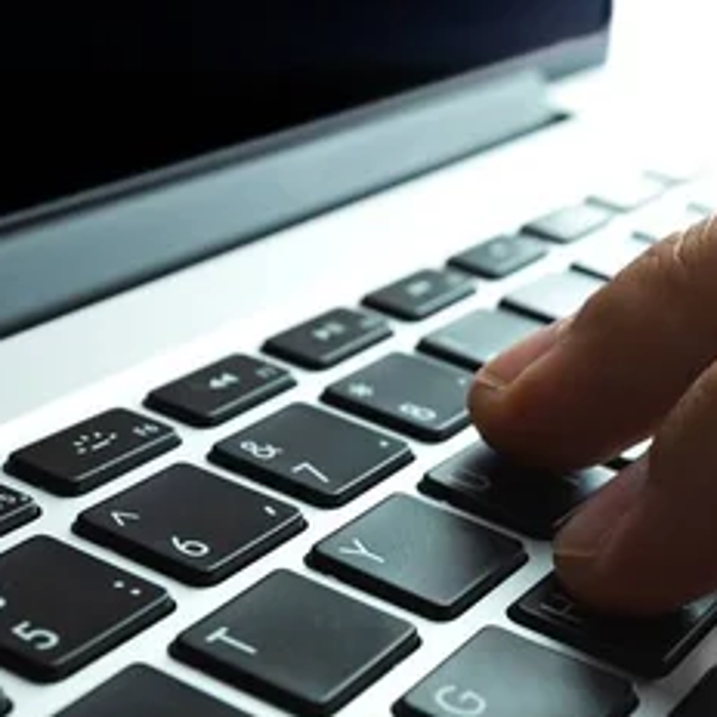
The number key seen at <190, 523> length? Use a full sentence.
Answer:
The estimate for the length of the number key seen at <190, 523> is 17 mm.
